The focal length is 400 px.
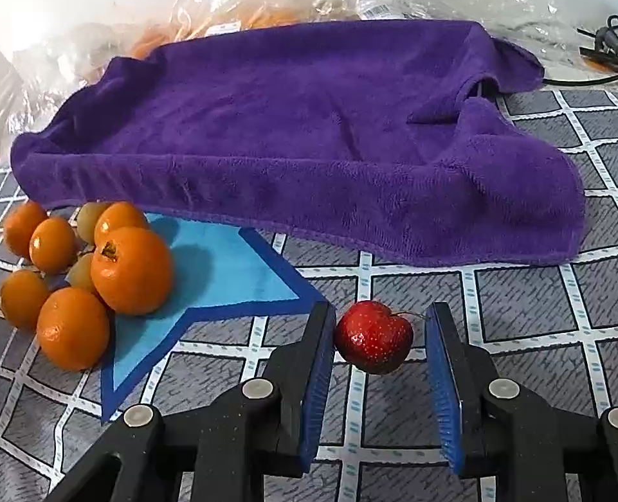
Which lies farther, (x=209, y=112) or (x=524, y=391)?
(x=209, y=112)

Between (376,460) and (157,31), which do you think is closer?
(376,460)

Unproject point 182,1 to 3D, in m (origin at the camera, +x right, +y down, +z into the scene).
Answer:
(-0.167, -0.291, 0.394)

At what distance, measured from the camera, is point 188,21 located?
1.310 feet

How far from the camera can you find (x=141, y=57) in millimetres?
362

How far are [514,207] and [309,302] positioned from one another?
0.091 metres

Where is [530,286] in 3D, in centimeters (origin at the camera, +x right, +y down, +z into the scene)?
(8.7, 1.6, 13.9)

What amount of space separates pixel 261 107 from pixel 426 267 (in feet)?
0.609

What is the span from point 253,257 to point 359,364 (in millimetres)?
90

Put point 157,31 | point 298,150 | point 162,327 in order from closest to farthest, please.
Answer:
point 162,327, point 298,150, point 157,31

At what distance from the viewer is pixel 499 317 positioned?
13.5 cm

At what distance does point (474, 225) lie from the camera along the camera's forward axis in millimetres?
147

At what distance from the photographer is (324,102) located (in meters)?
0.263

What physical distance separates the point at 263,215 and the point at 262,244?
0.045 feet

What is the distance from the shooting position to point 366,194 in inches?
6.16

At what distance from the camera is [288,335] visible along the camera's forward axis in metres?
0.155

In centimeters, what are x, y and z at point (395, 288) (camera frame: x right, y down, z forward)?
(3.4, 1.6, 15.7)

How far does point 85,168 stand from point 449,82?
0.792ft

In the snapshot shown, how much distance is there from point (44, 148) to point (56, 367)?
0.630 ft

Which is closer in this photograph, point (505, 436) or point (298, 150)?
point (505, 436)

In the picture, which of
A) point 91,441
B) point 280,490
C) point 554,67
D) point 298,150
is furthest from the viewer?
point 554,67

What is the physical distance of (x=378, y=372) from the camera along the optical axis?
0.114m

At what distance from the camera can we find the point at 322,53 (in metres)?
0.311
